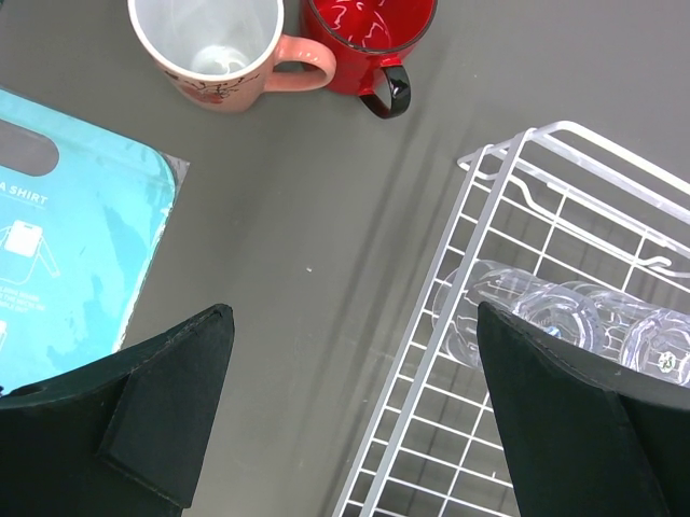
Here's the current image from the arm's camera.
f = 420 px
Which way would a fan aimed from the red mug at (370,35) at the salmon-pink mug at (219,49) push the air, right or left as seen by the camera?
left
To get the salmon-pink mug at (219,49) sliding away from the red mug at (370,35), which side of it do I hit, left or right, camera view?
right
